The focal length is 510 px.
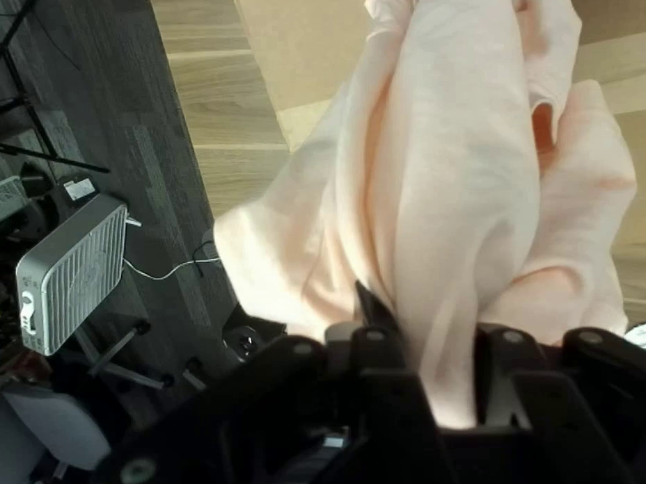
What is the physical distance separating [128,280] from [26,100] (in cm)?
102.6

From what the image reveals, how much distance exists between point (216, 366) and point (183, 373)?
0.254 m

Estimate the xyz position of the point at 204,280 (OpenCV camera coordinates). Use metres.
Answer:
(-0.600, 0.195, 2.550)

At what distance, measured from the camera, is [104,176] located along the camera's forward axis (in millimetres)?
2326

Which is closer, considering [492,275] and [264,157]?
[492,275]

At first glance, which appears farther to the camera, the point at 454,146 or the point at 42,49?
the point at 42,49

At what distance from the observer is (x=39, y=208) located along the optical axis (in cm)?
250.7

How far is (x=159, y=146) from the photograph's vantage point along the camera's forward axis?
2.122 metres

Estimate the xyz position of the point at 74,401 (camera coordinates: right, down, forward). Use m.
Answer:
(-1.222, 0.785, 2.452)

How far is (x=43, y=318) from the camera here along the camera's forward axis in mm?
1921

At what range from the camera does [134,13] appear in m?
1.811

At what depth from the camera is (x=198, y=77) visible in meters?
0.880

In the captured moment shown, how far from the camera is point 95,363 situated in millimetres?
2936

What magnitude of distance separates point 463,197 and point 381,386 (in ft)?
0.253

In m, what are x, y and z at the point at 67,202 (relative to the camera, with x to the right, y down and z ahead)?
(-1.269, -0.199, 2.481)

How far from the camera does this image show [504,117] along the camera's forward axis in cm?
16.5

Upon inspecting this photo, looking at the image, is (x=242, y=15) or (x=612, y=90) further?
(x=242, y=15)

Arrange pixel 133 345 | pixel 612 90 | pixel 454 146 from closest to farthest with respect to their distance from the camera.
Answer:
1. pixel 454 146
2. pixel 612 90
3. pixel 133 345

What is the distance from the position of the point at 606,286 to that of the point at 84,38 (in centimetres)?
218.7

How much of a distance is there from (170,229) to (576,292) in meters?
2.383

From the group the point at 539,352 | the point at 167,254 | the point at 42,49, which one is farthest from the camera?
the point at 167,254

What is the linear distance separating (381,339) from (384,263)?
0.125 ft

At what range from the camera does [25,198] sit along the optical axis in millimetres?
2460
